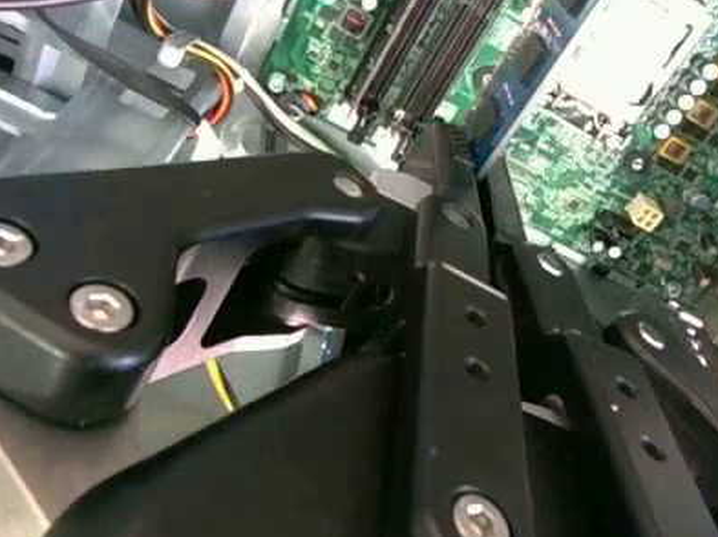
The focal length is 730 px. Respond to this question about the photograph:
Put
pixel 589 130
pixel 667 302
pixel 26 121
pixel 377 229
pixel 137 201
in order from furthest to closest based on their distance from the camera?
pixel 667 302 → pixel 589 130 → pixel 26 121 → pixel 377 229 → pixel 137 201

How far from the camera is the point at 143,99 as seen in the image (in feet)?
0.795

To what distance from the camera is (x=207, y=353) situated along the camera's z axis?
0.349 feet

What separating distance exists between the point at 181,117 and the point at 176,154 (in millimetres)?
16

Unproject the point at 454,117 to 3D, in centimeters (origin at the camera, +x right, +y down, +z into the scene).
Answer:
(3.9, -6.2, 29.4)

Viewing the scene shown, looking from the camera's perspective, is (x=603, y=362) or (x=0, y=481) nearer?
(x=0, y=481)

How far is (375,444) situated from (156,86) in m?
0.181

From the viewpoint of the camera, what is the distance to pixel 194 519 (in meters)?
0.064

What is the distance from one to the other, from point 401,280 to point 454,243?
0.014 metres

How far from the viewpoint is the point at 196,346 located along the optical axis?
103mm

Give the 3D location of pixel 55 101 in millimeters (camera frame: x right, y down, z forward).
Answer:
(-126, -70, 304)

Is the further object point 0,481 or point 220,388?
point 220,388

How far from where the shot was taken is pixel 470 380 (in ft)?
0.276

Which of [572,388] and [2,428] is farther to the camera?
[572,388]

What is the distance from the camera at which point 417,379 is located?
82mm

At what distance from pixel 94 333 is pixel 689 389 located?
0.087m

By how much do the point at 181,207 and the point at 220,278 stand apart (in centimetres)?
1.1

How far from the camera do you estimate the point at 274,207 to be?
10.4 centimetres

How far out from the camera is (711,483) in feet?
0.343

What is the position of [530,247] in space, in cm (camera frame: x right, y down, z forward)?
(3.2, -0.4, 13.3)

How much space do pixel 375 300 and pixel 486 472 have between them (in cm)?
4.6

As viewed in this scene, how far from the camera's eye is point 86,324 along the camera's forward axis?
7.3 centimetres

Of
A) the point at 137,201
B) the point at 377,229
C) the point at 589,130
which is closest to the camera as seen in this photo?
the point at 137,201
